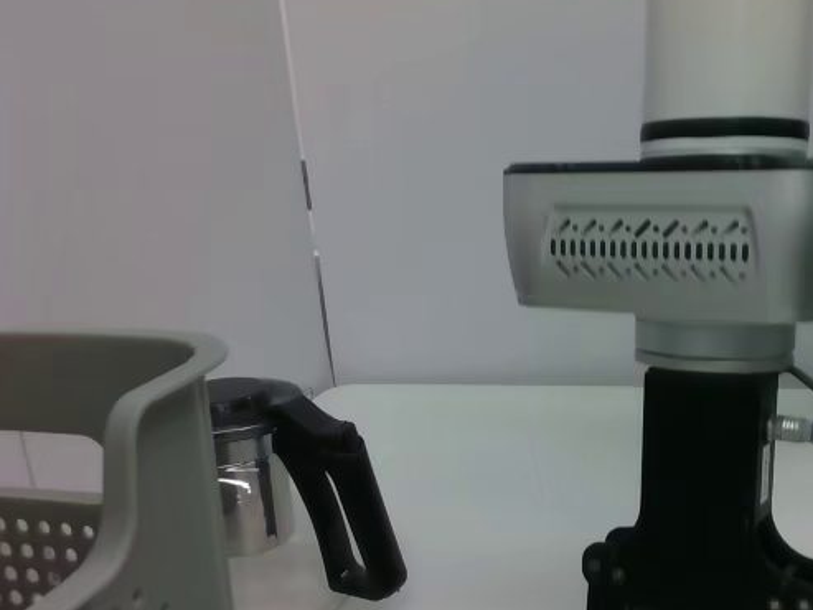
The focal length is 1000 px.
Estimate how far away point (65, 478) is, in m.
0.607
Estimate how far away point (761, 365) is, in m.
0.308
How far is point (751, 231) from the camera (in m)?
0.278
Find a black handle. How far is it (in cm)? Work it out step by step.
Pixel: (320, 449)
Endpoints: (299, 397), (381, 599)
Apparent size = √((381 − 299)² + (599 − 397)²) = 218 px
True size ≈ 10.6 cm
Depth = focal length × true size ÷ apparent size = 1000 × 10.6 ÷ 218 = 48.6 cm
